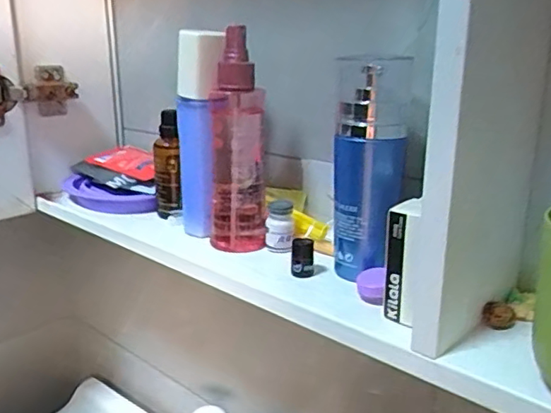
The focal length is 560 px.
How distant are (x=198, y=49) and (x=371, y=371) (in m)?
0.345

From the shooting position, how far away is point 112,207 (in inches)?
20.73

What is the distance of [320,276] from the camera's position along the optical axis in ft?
1.275

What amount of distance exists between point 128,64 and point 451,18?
1.348ft

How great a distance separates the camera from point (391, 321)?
0.323m

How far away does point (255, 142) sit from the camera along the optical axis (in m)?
0.406

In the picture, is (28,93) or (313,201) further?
(28,93)

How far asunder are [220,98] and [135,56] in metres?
0.242

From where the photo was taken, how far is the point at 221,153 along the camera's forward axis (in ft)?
1.428

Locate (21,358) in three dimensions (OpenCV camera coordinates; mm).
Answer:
(-361, 215, 801)

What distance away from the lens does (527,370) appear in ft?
0.908

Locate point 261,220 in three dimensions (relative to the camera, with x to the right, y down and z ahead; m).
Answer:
(-0.012, 0.011, 0.451)

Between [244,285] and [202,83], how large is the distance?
0.503 feet

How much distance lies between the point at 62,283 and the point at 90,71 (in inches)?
13.59

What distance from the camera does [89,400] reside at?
2.491 feet

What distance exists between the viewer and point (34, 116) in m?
0.566

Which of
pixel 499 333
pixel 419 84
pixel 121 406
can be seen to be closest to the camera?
pixel 499 333

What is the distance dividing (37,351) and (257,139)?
0.580 meters

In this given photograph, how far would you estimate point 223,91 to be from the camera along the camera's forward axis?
406 millimetres

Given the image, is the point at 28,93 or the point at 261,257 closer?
the point at 261,257

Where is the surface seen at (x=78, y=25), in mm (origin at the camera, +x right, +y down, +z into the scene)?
(-207, -190, 593)

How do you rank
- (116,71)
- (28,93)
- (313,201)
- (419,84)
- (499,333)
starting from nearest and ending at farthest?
1. (499,333)
2. (419,84)
3. (313,201)
4. (28,93)
5. (116,71)

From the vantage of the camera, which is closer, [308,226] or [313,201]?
[308,226]
